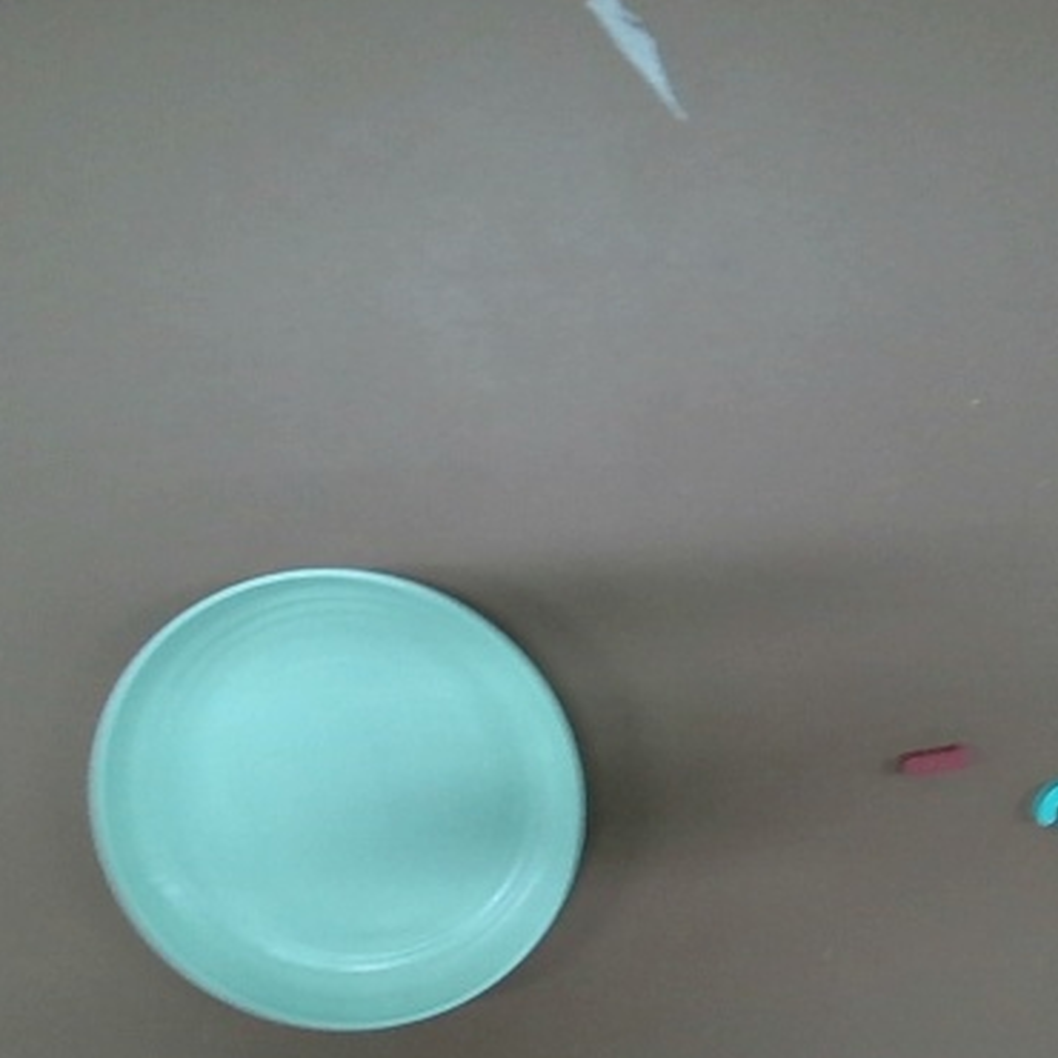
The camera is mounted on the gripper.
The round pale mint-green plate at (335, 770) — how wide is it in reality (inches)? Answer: 7.8 inches
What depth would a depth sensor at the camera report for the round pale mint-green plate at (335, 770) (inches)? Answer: 18.3 inches
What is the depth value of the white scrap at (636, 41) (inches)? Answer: 16.1 inches
